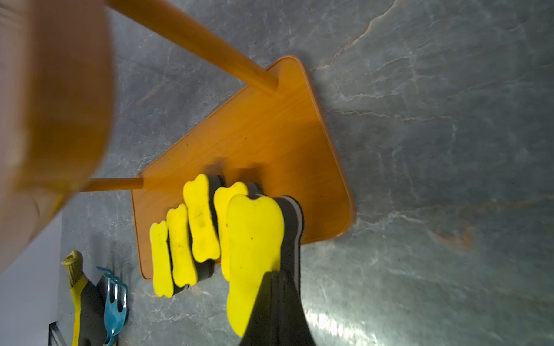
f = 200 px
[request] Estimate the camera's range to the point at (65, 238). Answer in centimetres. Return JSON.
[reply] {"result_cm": 50.7}
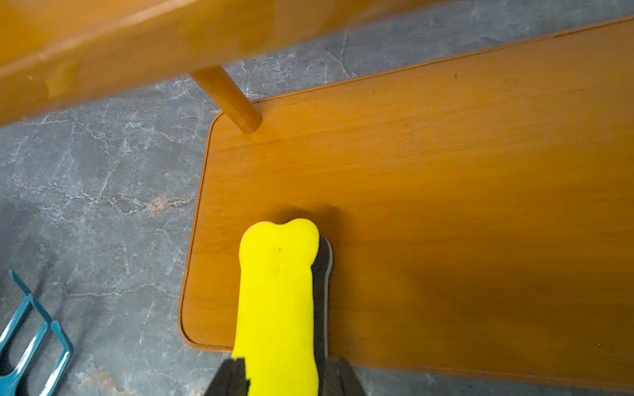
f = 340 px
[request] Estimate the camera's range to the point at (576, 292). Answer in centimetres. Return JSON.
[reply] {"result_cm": 13.2}
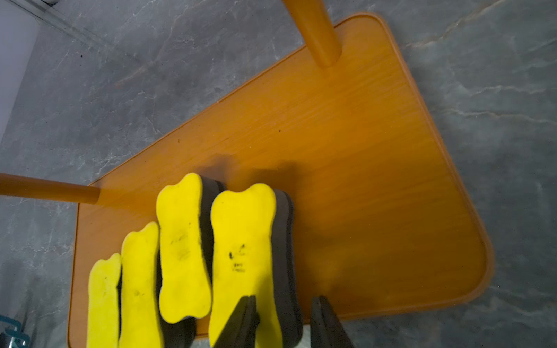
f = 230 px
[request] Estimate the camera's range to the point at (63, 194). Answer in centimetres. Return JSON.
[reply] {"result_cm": 19.6}
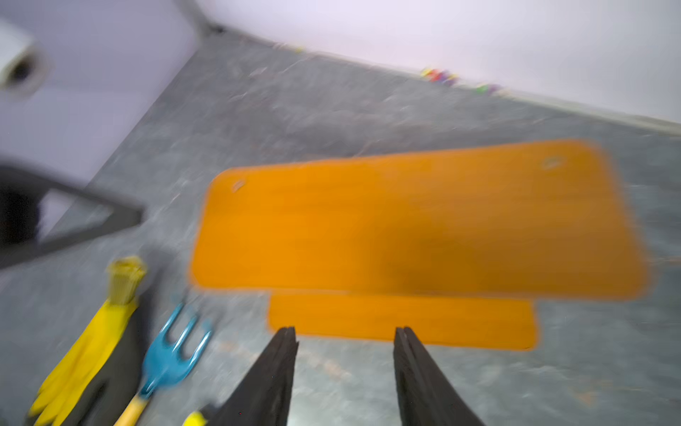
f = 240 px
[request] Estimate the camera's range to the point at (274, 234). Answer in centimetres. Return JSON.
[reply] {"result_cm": 18.5}
